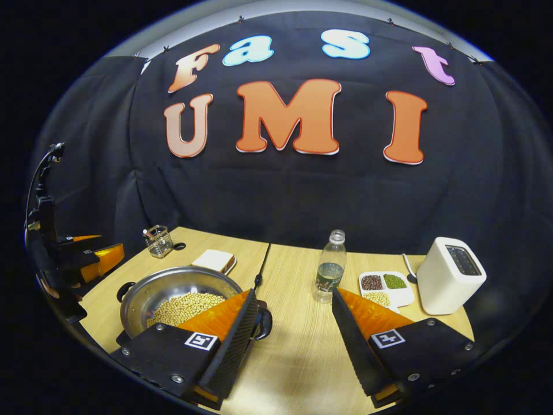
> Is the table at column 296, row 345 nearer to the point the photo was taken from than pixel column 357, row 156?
yes
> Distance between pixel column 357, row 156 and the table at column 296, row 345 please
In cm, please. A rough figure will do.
59
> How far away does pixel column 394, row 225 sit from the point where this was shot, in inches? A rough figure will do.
22
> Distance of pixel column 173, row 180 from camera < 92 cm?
yes
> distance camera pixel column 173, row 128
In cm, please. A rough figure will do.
55
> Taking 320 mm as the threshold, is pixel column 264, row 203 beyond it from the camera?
yes
